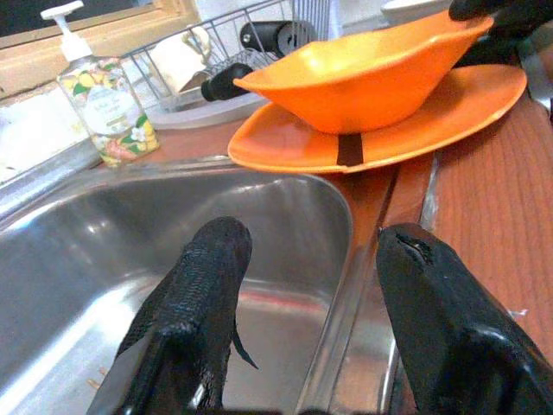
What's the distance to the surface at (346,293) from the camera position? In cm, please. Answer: approximately 15.2cm
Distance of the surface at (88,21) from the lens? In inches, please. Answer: approximately 23.5in
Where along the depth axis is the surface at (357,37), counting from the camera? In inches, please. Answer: approximately 13.9in
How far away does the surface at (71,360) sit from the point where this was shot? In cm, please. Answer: approximately 37.8cm
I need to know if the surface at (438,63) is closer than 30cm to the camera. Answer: yes
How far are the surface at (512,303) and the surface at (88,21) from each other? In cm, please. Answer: approximately 71.8cm
